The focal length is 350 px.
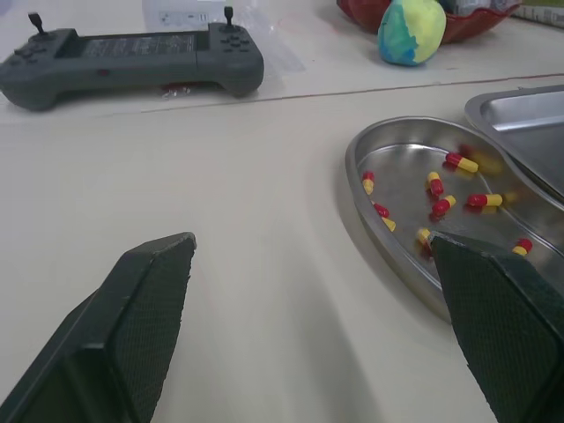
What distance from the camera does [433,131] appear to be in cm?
26.1

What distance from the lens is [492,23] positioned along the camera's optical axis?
0.41 meters

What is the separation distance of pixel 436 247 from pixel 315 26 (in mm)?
456

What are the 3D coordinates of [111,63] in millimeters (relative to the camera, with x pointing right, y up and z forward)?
(-140, 122, 277)

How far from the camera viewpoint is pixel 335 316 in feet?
0.52

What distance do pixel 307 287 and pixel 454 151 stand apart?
0.551 feet

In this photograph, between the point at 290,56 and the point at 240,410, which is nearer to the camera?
the point at 240,410

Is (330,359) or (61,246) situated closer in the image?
(330,359)

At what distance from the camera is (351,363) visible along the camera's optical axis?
5.65 inches

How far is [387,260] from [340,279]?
0.089 ft

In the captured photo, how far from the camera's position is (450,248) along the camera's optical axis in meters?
0.09

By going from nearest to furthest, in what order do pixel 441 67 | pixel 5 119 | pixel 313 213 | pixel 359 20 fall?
pixel 313 213, pixel 5 119, pixel 441 67, pixel 359 20

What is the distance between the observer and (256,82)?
0.30 metres

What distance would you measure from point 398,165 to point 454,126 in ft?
0.17

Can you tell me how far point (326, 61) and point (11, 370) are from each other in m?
0.37

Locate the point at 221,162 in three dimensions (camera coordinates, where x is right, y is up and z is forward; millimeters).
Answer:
(-43, 35, 240)

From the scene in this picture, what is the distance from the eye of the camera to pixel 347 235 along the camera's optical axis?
0.20 m

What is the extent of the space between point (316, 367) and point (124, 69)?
10.66 inches

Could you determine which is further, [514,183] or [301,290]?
[514,183]

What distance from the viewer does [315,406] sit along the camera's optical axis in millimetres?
131

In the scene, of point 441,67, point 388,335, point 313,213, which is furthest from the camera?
point 441,67

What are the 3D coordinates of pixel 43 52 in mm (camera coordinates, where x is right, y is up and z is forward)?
(-196, 131, 278)

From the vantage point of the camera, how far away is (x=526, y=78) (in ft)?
1.22
